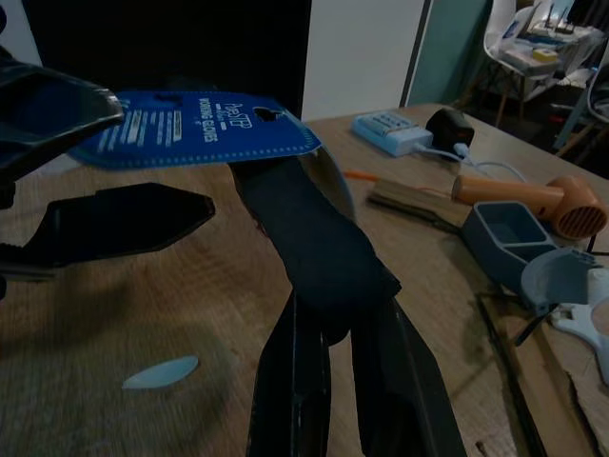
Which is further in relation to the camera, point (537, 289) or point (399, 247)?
point (399, 247)

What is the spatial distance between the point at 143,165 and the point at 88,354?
0.182 metres

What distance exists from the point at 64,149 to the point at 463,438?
22.9cm

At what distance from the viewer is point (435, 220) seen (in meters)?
0.385

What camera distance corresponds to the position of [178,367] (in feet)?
0.739

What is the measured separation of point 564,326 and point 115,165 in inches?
11.89

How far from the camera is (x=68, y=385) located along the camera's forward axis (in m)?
0.212

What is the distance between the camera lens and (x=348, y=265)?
0.078m

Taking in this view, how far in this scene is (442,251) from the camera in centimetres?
35.8

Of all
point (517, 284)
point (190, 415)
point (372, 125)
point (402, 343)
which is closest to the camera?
point (402, 343)

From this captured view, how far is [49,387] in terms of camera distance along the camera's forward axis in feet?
0.688

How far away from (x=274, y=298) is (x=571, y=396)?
0.194 metres

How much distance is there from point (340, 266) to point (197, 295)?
0.220 metres

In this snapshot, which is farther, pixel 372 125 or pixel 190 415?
pixel 372 125

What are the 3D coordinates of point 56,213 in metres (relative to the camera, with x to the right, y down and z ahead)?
(-0.108, -0.004, 0.167)

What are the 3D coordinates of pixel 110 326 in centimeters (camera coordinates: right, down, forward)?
(-12.5, 6.7, 24.8)

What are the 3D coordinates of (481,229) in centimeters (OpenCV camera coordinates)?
(15.2, 0.6, 32.9)

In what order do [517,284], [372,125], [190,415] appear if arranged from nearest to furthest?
1. [190,415]
2. [517,284]
3. [372,125]

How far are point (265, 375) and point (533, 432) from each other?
0.699ft

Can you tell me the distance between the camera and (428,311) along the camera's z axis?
0.964 ft

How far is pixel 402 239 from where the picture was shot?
36.9 centimetres

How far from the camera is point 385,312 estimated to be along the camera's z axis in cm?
7.8

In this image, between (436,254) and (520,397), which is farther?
(436,254)
